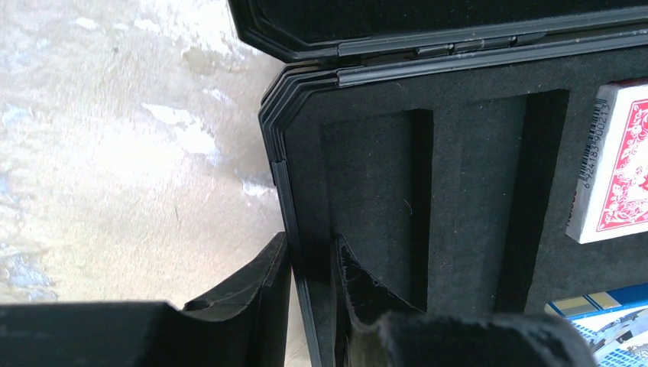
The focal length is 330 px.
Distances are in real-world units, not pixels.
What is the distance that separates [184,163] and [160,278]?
0.244 ft

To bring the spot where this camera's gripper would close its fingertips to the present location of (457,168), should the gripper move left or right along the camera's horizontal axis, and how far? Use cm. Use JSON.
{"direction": "right", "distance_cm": 5.8}

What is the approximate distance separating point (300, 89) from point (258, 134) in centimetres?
6.1

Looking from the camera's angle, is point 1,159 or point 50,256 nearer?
point 1,159

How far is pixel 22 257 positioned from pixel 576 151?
0.265 meters

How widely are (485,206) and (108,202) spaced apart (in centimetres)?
18.6

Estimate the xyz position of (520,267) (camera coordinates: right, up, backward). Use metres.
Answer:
(0.096, -0.041, -0.163)

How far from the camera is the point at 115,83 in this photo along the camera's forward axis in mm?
141

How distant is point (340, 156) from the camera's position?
0.138m

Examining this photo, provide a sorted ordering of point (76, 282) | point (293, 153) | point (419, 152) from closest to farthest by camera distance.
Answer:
point (293, 153), point (419, 152), point (76, 282)

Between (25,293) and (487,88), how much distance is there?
0.816 ft

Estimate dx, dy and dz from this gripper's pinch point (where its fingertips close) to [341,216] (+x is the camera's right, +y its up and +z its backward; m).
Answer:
(0.013, 0.010, -0.002)

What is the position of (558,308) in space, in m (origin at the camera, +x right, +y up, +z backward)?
(0.121, -0.065, -0.171)

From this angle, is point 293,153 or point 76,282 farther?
point 76,282

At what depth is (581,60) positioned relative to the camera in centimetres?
11.3

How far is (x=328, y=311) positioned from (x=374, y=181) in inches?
4.58

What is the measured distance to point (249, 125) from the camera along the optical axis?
0.157m

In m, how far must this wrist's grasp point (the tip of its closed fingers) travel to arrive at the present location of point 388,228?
0.038

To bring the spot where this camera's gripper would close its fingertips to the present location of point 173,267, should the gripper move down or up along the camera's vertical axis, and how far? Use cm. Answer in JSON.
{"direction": "down", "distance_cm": 2.3}

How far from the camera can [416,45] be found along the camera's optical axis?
0.359ft

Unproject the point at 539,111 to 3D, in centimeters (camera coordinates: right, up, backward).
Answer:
(8.6, 3.0, -13.3)

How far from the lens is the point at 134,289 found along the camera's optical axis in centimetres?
18.9

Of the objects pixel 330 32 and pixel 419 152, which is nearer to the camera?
pixel 330 32

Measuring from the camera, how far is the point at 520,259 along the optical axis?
163 millimetres

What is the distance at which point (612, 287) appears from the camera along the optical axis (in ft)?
0.569

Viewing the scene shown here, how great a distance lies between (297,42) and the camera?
0.112m

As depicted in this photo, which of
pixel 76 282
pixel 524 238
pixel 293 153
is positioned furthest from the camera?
pixel 76 282
